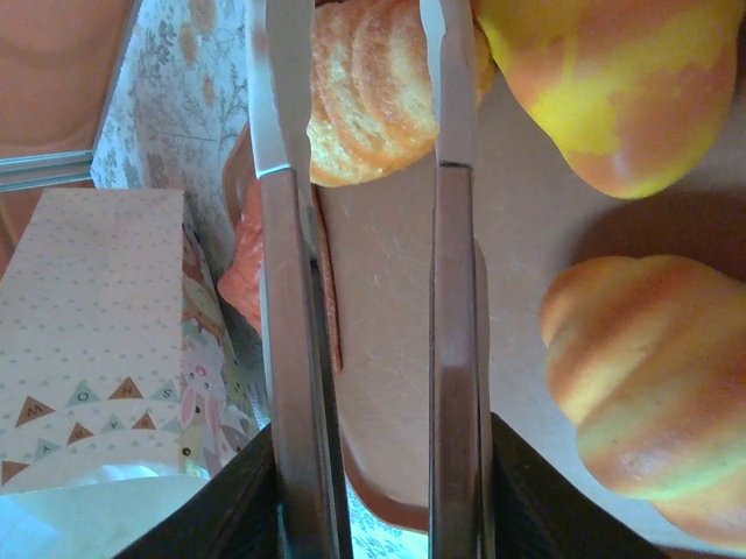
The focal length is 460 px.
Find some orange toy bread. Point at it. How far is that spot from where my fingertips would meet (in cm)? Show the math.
Where the fingertips would meet: pixel (384, 435), depth ≈ 9.6 cm
Orange toy bread: pixel (644, 334), depth ≈ 11.2 cm
Ahead = object depth - fingertip depth = 11.2 - 9.6 = 1.6 cm
Right of the fingertips ≈ 6.5 cm
Down from the fingertips ≈ -1.9 cm
Distance = sqrt(ahead^2 + right^2 + down^2) = sqrt(1.6^2 + 6.5^2 + (-1.9)^2) = 7.0 cm
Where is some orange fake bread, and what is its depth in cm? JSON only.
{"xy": [371, 127], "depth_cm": 15.5}
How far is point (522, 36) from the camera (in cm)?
11.0
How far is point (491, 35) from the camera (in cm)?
12.0
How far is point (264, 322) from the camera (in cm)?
7.6
